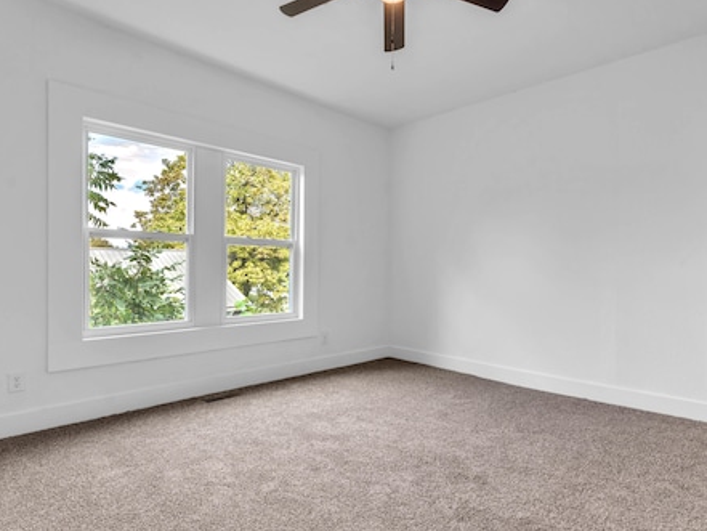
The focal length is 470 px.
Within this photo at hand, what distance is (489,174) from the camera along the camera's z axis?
449 centimetres

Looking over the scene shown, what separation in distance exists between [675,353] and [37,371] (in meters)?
4.33

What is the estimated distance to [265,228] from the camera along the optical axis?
443cm

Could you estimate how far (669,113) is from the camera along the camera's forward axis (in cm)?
333

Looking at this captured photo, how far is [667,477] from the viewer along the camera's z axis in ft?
7.55

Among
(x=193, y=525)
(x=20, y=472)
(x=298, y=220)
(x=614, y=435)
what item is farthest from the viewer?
(x=298, y=220)

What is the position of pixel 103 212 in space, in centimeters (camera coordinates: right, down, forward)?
(-179, -38, 347)

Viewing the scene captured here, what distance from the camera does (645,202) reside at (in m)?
3.45

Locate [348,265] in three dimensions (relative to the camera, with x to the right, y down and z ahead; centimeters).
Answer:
(-4, 0, 503)

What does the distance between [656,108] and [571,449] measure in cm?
256

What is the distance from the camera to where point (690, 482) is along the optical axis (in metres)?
2.24

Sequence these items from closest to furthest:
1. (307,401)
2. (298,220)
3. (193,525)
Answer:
1. (193,525)
2. (307,401)
3. (298,220)

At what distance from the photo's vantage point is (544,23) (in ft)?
10.1

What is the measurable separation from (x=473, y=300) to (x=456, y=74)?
2.09 m

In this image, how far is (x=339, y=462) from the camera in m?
2.53

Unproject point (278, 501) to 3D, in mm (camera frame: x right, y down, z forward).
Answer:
(-336, 1067, 2122)

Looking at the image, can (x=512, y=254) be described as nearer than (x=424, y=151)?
Yes

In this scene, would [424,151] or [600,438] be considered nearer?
[600,438]

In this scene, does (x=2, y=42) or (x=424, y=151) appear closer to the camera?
(x=2, y=42)

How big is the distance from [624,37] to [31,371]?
4.54 metres

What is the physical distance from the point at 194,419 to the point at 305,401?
82cm

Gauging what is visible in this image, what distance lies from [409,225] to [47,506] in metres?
3.99

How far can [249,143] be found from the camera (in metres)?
4.14
